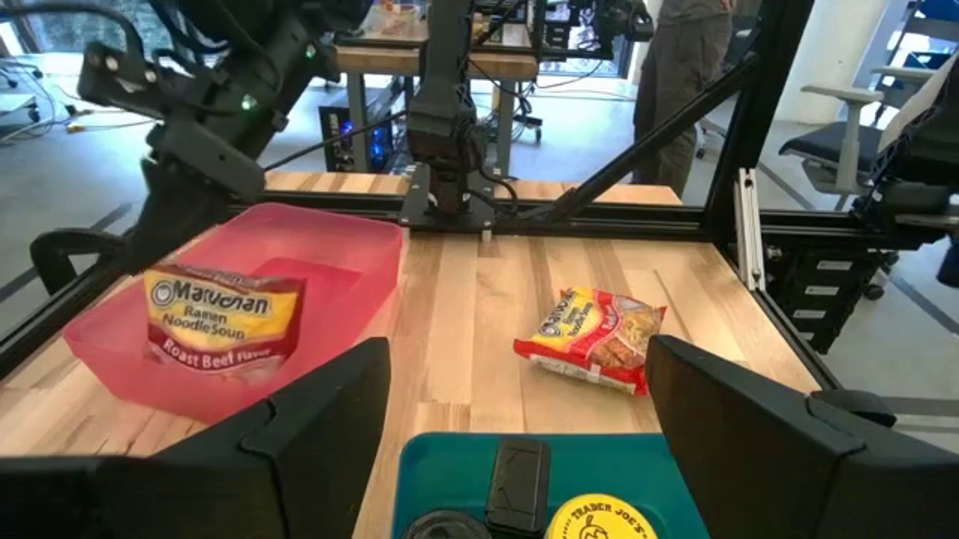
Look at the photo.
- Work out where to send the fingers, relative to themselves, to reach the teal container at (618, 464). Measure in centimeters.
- 7.7 centimeters right, 16.9 centimeters down and 15.7 centimeters forward in the hand's frame.
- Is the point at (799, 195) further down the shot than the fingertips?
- No.
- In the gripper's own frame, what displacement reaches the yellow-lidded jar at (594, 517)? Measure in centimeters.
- Measured from the fingertips in the gripper's own frame, the yellow-lidded jar at (594, 517) lies 3.9 centimeters right, 12.0 centimeters down and 6.8 centimeters forward.
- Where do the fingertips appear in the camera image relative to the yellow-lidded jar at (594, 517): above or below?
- The fingertips appear above the yellow-lidded jar at (594, 517) in the camera image.
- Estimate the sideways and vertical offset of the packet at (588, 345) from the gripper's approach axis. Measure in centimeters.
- In gripper coordinates, pointing the fingers straight at the packet at (588, 345) calls for a shift of 8.0 centimeters right and 14.6 centimeters down.
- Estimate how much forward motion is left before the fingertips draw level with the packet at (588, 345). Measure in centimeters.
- That'd be 27.7 centimeters.
